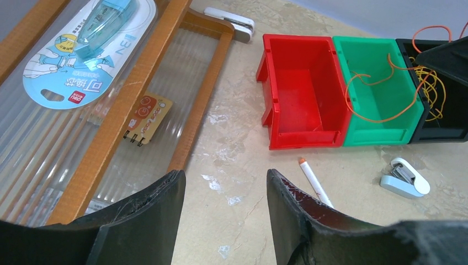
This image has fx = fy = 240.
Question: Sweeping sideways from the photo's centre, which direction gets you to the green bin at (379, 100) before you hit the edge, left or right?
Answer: Right

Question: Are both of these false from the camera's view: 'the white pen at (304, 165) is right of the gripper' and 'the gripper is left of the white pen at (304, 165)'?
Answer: No

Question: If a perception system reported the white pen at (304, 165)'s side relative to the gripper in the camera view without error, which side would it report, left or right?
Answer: Right

